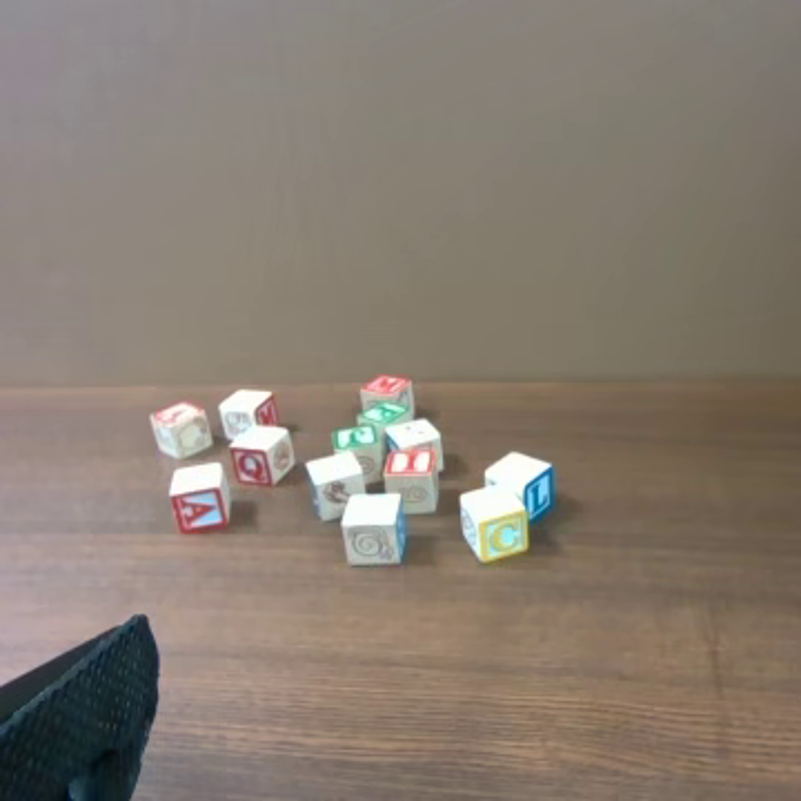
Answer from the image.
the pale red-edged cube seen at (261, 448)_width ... 4.0 cm.
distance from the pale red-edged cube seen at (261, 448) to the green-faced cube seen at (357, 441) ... 6.6 cm.
